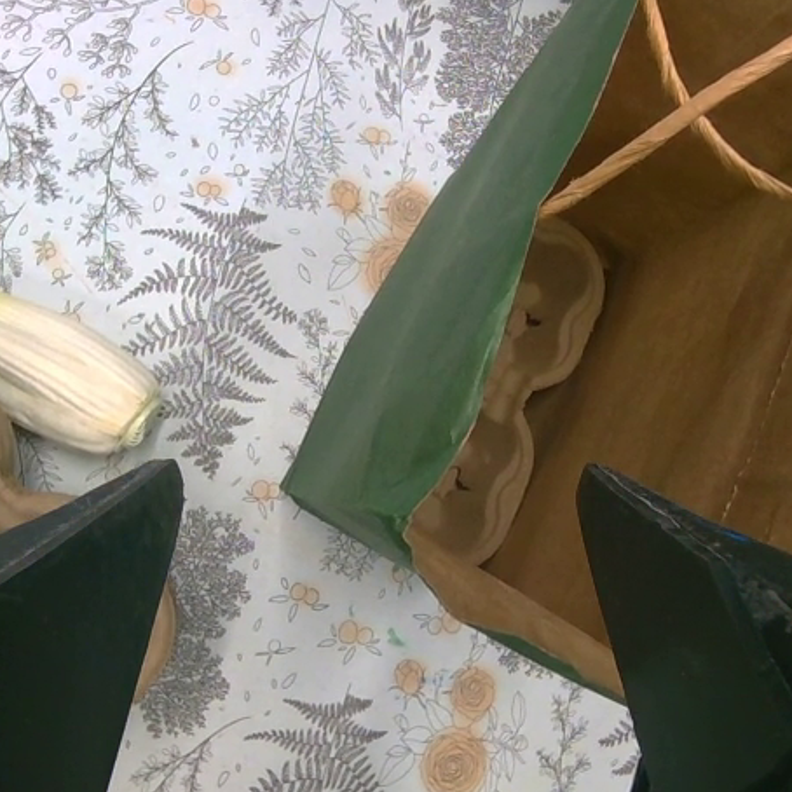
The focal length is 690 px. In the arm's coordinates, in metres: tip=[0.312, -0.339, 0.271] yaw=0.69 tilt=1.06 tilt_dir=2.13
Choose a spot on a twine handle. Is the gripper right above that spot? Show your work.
Twine handle: at (691, 110)
Spot straight below the gripper: (379, 479)
Gap right in the image ≈ 0.046 m
Gap up in the image ≈ 0.063 m
Image right, in the arm's axes = (cos(yaw), sin(yaw)) = (cos(0.69), sin(0.69)) = (0.771, 0.637)
Image up, in the arm's axes = (-sin(yaw), cos(yaw)) = (-0.637, 0.771)
Move = gap right × image right + gap up × image up = 0.046 × (0.771, 0.637) + 0.063 × (-0.637, 0.771) = (-0.005, 0.078) m
New position = tip + move = (0.312, -0.339) + (-0.005, 0.078) = (0.307, -0.261) m
Length of the move = √((-0.005)² + 0.078²) = 0.078 m
Lined up (within 0.02 m)? 0.078 ≥ 0.02, so no
